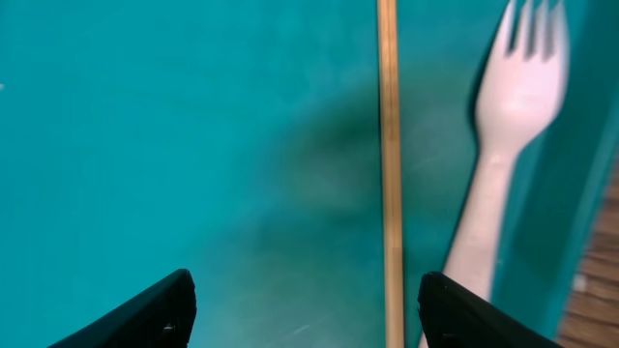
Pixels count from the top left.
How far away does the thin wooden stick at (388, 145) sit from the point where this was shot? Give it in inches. 5.3
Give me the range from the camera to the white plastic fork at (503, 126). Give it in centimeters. 11.6
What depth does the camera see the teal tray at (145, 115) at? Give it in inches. 6.3
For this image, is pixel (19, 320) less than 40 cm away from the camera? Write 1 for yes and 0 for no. 1
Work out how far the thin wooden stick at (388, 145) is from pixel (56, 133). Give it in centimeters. 17.7
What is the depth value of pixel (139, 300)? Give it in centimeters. 7.2
